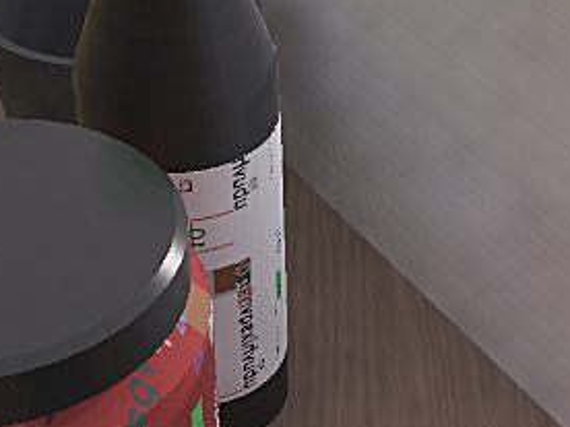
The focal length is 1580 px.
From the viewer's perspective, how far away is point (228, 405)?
1.237 feet

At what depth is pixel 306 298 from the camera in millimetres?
428

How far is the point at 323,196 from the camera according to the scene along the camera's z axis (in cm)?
46.3

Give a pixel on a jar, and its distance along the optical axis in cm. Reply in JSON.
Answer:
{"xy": [5, 388], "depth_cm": 26.0}

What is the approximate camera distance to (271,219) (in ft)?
1.17

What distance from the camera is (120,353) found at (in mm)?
269

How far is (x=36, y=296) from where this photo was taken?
0.27 m

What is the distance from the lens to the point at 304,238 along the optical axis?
449 mm

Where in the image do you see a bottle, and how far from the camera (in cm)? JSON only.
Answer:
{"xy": [195, 100], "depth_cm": 32.5}
